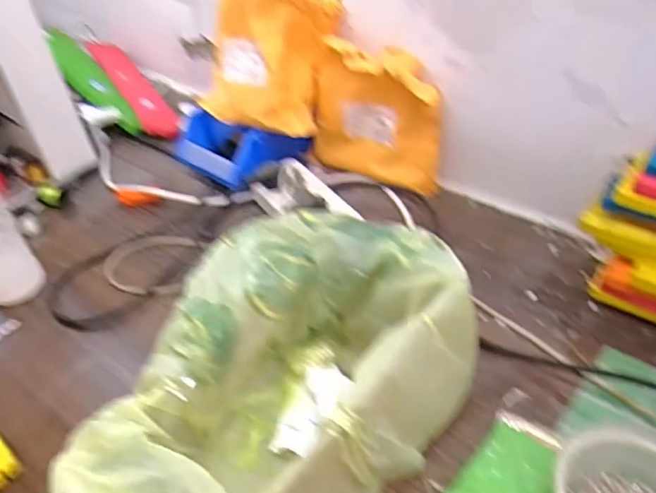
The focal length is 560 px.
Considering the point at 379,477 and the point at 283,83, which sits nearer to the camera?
the point at 379,477

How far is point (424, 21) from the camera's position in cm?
60.3

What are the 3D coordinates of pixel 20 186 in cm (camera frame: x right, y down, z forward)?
(-41.4, -8.1, 74.8)

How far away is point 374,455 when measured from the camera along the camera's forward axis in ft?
1.288

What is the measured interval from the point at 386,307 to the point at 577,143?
282 millimetres

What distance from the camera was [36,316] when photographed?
23.53 inches

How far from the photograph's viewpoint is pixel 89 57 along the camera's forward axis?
97.5cm

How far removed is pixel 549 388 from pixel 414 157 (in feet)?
1.054

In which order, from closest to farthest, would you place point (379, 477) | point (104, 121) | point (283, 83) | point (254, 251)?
point (379, 477) < point (254, 251) < point (283, 83) < point (104, 121)

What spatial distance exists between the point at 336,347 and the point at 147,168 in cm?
45.2

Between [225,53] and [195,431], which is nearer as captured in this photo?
[195,431]

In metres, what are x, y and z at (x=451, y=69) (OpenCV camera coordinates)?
(0.136, -0.196, 0.617)

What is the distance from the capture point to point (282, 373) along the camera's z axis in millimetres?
486

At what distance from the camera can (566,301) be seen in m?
0.546

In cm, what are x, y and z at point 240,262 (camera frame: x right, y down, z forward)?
(-7.1, 1.3, 45.5)

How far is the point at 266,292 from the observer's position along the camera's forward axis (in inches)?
17.25

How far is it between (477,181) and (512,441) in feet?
1.096

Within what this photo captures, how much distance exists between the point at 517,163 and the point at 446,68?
0.435 ft

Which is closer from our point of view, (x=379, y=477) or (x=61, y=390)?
(x=379, y=477)

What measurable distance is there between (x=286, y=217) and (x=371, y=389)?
6.98 inches

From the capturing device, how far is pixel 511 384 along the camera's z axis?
0.485 m

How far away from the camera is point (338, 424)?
364 millimetres

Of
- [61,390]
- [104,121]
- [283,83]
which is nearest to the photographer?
[61,390]
